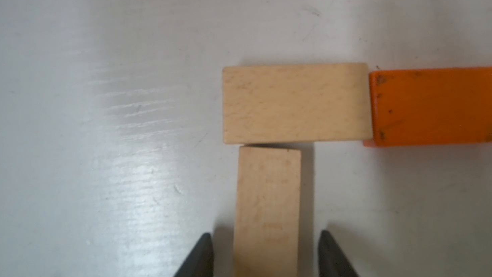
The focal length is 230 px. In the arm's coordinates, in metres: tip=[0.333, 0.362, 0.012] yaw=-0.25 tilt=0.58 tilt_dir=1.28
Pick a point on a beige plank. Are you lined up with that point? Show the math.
Beige plank: pixel (268, 192)
Where the gripper would land: (259, 248)
Error right in the image ≈ 0.002 m
Error up in the image ≈ 0.023 m
Image right, in the arm's axes = (cos(yaw), sin(yaw)) = (cos(-0.25), sin(-0.25)) = (0.969, -0.247)
Image up, in the arm's axes = (-sin(yaw), cos(yaw)) = (0.247, 0.969)
Move = error right × image right + error up × image up = 0.002 × (0.969, -0.247) + 0.023 × (0.247, 0.969) = (0.008, 0.022) m
New position = tip + move = (0.333, 0.362) + (0.008, 0.022) = (0.341, 0.384) m
Distance to move = √(0.008² + 0.022²) = 0.023 m
Lined up (within 0.02 m)? 0.023 ≥ 0.02, so no
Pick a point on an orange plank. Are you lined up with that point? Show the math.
Orange plank: pixel (469, 105)
Where the gripper would land: (259, 248)
Error right in the image ≈ 0.083 m
Error up in the image ≈ 0.055 m
Image right, in the arm's axes = (cos(yaw), sin(yaw)) = (cos(-0.25), sin(-0.25)) = (0.969, -0.247)
Image up, in the arm's axes = (-sin(yaw), cos(yaw)) = (0.247, 0.969)
Move = error right × image right + error up × image up = 0.083 × (0.969, -0.247) + 0.055 × (0.247, 0.969) = (0.094, 0.033) m
New position = tip + move = (0.333, 0.362) + (0.094, 0.033) = (0.427, 0.395) m
Distance to move = √(0.094² + 0.033²) = 0.100 m
Lined up (within 0.02 m)? 0.100 ≥ 0.02, so no
